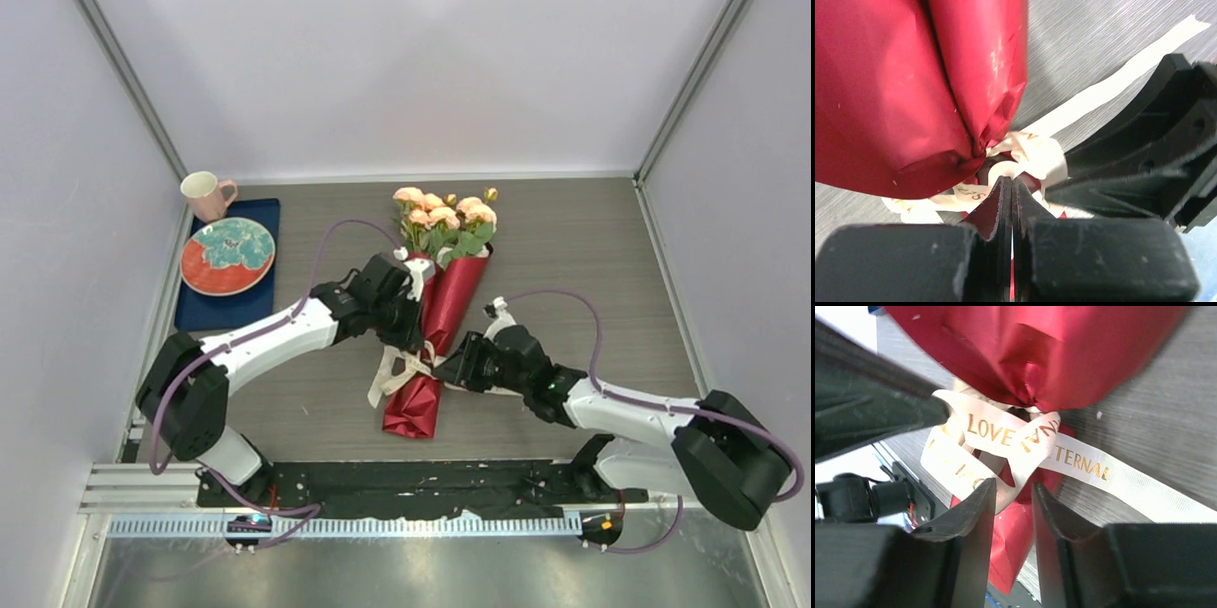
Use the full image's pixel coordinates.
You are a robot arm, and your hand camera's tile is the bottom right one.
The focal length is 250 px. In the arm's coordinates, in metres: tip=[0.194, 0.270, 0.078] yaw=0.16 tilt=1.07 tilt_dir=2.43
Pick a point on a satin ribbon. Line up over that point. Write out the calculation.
Satin ribbon: at (1084, 460)
Where the gripper would land: (1012, 486)
Error right in the picture ≈ 0.017 m
Error up in the picture ≈ 0.013 m
Picture right, in the arm's axes = (cos(yaw), sin(yaw)) = (cos(0.16), sin(0.16)) = (0.987, 0.159)
Picture up, in the arm's axes = (-sin(yaw), cos(yaw)) = (-0.159, 0.987)
Move = error right × picture right + error up × picture up = 0.017 × (0.987, 0.159) + 0.013 × (-0.159, 0.987) = (0.015, 0.016) m
New position = tip + move = (0.194, 0.270) + (0.015, 0.016) = (0.209, 0.286) m
Distance to move = √(0.015² + 0.016²) = 0.022 m
Lined up before moving (within 0.02 m)? 0.022 ≥ 0.02, so no
